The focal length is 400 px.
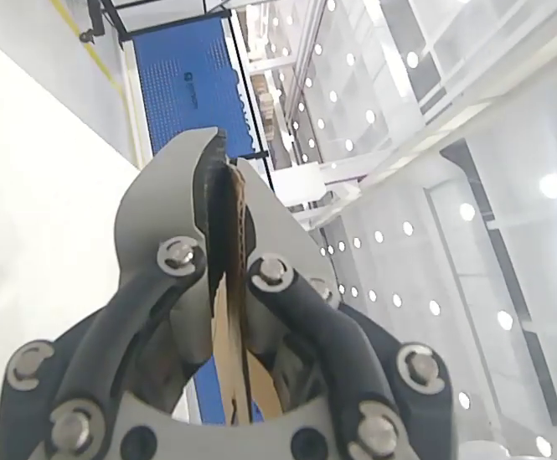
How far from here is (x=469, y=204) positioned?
565.0 cm

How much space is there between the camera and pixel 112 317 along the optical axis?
7.7 cm

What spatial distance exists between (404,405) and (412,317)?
7215 mm

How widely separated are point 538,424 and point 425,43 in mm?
4820

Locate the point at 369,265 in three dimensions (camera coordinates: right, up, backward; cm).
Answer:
(164.4, -61.9, -773.3)

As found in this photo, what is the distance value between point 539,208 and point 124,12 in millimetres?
4909

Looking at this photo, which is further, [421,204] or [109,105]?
[421,204]

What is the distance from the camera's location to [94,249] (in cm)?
52.4

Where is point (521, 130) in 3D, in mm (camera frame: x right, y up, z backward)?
(2863, 1172, -4880)

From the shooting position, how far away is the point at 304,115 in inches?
256.38

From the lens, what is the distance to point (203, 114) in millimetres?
3628

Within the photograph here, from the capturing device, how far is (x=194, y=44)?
368.3 cm

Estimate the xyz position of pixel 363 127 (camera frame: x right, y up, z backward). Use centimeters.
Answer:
(135.8, 163.0, -645.6)

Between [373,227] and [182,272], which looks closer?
[182,272]

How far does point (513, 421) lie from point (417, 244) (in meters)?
2.49

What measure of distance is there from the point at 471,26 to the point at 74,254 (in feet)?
18.63

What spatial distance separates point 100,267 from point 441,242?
20.024ft

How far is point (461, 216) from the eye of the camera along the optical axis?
18.985 ft

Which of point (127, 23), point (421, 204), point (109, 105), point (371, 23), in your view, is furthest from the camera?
point (421, 204)

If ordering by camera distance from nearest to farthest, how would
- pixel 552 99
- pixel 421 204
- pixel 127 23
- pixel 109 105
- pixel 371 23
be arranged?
pixel 109 105 → pixel 127 23 → pixel 552 99 → pixel 371 23 → pixel 421 204

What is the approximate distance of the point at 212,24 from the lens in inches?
146.23

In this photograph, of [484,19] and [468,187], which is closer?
[484,19]

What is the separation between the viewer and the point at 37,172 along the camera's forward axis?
0.39 metres
